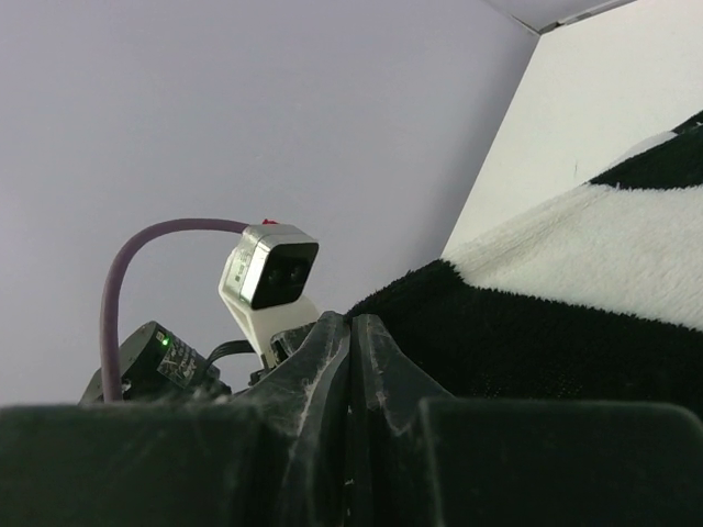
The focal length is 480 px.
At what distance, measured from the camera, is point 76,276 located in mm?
622

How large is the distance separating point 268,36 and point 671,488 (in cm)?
66.3

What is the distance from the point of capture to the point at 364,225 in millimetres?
693

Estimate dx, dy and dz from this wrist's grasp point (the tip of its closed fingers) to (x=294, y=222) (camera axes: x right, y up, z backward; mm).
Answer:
(-78, 76, -520)

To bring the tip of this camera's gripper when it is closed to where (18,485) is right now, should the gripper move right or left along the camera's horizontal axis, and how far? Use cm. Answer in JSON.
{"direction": "left", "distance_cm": 2.1}

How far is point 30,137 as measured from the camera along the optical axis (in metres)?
0.57

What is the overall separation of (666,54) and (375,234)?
0.40 metres

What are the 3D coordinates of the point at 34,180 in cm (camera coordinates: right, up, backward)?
(-38.6, 10.1, -58.2)

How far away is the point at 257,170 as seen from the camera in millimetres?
642

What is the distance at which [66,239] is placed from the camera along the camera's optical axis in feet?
2.00

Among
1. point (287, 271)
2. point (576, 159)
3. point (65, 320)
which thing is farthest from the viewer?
point (65, 320)

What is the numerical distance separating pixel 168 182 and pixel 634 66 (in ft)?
1.80

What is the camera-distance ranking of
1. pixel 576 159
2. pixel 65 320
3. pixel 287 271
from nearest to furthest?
pixel 287 271, pixel 576 159, pixel 65 320

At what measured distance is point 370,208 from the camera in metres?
0.69

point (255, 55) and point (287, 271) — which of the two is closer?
point (287, 271)

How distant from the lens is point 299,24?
2.002 ft

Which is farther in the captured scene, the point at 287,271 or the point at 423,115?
the point at 423,115

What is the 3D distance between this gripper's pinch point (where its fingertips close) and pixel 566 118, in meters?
0.49

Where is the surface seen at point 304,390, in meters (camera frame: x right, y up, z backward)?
(-0.008, -0.022, -0.083)

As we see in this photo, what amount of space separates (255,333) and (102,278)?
0.46 meters

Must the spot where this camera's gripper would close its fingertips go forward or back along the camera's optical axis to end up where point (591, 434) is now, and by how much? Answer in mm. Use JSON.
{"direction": "back", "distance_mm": 117}

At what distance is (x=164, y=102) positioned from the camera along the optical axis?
597mm

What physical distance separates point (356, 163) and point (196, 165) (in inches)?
8.45

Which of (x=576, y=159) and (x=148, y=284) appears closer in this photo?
(x=576, y=159)

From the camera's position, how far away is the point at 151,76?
23.11 inches

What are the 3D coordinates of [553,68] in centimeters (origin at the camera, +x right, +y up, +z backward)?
(25.6, 24.7, -59.4)

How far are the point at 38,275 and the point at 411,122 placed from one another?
0.53 m
